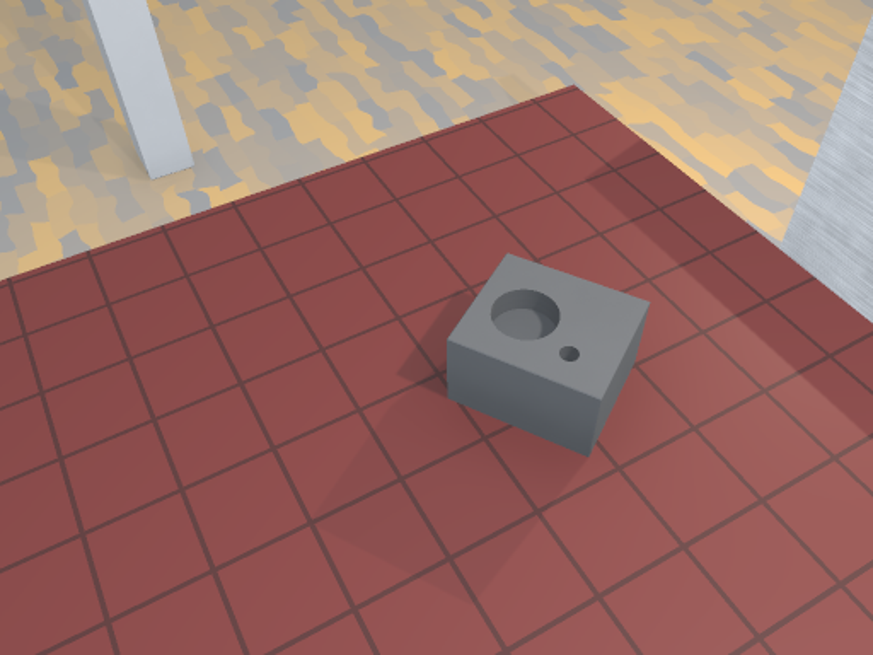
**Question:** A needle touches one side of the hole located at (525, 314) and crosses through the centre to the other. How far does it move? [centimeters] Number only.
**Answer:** 3.2

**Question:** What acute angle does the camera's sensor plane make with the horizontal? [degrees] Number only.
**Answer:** 42

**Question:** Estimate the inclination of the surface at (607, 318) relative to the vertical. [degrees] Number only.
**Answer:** 90

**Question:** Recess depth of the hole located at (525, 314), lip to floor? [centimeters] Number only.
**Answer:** 1.3

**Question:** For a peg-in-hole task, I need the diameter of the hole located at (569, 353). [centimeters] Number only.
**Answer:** 0.9

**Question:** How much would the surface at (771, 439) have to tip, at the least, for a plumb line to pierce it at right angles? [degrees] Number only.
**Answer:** 0

